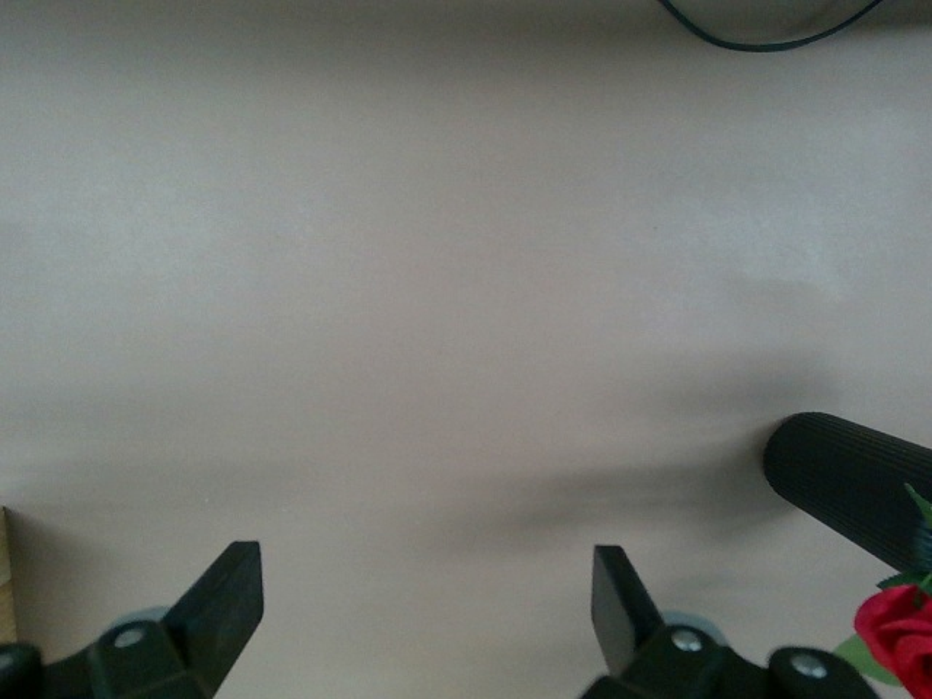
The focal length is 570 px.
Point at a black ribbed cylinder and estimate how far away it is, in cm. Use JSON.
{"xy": [854, 479], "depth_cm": 43.1}
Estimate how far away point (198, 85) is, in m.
0.504
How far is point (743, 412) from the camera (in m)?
0.559
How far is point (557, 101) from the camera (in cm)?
51.7
